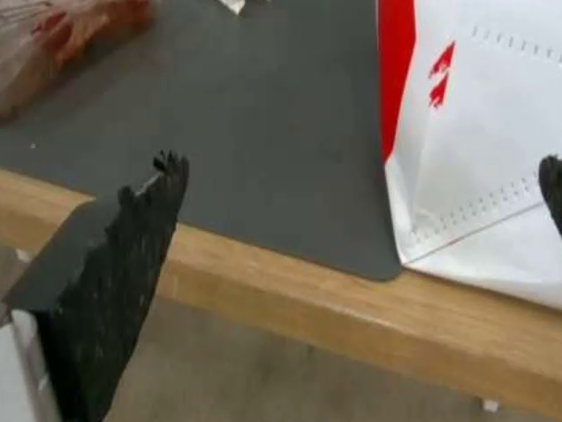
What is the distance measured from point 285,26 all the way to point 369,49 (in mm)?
85

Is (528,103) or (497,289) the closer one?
(528,103)

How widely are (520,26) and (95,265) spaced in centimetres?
16.4

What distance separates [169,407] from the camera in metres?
1.057

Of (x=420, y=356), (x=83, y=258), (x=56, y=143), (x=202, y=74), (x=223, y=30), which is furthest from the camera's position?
(x=223, y=30)

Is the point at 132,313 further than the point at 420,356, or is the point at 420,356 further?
the point at 420,356

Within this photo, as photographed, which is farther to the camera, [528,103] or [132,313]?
[528,103]

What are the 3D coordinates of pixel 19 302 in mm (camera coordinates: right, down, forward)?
(-43, 11, 79)

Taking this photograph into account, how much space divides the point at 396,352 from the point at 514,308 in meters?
0.065

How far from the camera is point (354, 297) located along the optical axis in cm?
22.0

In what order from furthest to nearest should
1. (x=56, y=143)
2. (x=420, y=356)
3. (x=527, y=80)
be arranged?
(x=56, y=143) → (x=420, y=356) → (x=527, y=80)

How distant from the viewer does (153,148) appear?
282 mm

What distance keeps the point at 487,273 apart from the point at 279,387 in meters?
0.951

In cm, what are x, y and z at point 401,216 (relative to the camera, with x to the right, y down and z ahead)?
(6.5, 0.2, 22.6)

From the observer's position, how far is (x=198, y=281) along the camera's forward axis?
232 mm

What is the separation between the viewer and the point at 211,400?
1.072 metres

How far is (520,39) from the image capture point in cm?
16.3

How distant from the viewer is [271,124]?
31.1 cm

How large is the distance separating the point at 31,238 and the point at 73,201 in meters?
0.029

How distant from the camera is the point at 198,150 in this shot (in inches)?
11.23

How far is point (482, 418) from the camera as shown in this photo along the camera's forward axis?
1.099 meters

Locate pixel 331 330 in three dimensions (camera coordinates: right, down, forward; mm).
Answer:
(27, 46, 222)

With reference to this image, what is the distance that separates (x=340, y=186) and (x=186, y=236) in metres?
0.097
